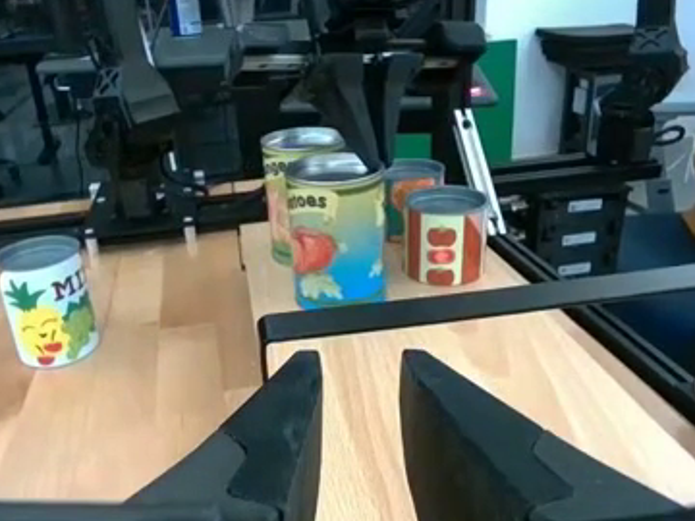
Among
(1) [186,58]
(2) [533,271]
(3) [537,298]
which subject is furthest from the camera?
(1) [186,58]

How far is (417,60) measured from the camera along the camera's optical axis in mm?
441

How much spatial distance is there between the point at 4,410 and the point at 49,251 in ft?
0.393

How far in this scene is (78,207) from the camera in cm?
77.7

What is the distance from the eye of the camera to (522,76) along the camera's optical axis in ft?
11.343

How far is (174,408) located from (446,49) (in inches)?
12.51

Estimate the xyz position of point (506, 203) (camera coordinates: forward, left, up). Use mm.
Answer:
(797, -196, 71)

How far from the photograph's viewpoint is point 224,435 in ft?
0.236

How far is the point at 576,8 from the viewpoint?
3.319 meters

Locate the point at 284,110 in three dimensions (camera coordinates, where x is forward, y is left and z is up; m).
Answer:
(1.038, 0.106, 0.249)

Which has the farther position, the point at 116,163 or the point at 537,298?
the point at 116,163

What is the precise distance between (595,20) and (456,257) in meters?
3.360

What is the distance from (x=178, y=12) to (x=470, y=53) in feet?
3.112

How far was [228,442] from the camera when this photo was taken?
70 millimetres

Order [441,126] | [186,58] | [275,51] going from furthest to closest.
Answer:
[186,58] → [441,126] → [275,51]

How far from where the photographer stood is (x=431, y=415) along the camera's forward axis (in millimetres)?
86

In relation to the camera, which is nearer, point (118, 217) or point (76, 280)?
point (76, 280)

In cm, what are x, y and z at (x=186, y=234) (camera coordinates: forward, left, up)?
(68.6, 18.1, 2.9)

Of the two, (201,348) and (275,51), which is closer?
(275,51)

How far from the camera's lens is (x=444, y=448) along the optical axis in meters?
0.081

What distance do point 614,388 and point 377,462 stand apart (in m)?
0.145

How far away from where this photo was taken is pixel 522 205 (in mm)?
796

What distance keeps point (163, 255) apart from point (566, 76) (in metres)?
3.286
